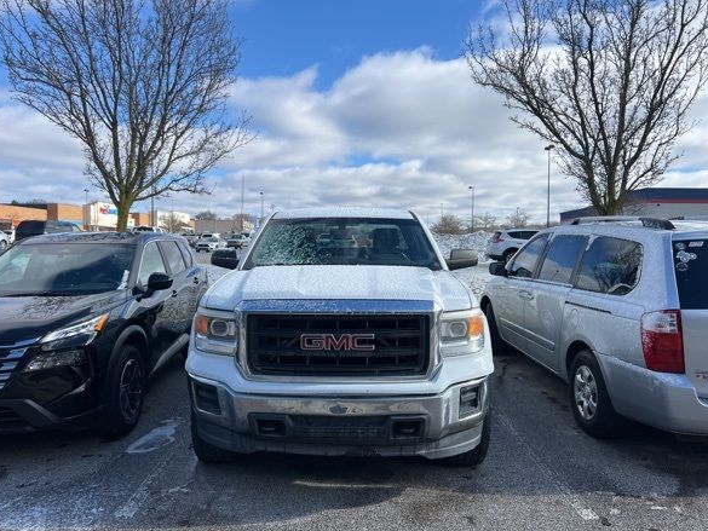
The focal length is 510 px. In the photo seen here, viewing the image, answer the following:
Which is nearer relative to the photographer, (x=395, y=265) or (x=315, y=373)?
(x=315, y=373)

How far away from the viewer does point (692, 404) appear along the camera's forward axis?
340 centimetres

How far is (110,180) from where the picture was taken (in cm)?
1091

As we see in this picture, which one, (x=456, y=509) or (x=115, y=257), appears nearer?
(x=456, y=509)

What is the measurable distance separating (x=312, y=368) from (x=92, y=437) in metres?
2.32

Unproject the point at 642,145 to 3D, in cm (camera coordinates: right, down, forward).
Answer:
(574, -239, 1040)

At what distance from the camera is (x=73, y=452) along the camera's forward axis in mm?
3883

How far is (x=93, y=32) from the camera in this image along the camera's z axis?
9.80 meters

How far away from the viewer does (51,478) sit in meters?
3.48

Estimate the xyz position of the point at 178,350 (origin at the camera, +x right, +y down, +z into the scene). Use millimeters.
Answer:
(-2063, 997, 5975)

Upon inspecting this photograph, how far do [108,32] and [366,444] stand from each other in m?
10.0

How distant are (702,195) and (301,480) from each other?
186 ft

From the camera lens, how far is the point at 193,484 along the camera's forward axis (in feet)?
11.1

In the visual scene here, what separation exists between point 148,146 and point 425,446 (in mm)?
9973

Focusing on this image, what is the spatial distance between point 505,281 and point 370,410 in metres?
4.18

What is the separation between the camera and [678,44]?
9.84 metres

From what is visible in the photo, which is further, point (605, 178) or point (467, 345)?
point (605, 178)

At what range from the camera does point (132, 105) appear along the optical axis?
33.8 feet

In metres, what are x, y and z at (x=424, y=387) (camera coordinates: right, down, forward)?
(0.41, 0.72, 3.01)

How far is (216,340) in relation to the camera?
325 centimetres

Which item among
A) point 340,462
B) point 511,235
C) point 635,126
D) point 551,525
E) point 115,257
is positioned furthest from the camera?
point 511,235

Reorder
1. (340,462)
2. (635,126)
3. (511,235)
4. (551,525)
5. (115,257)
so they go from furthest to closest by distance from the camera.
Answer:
(511,235) > (635,126) > (115,257) > (340,462) > (551,525)

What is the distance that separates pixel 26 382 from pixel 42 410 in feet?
0.76
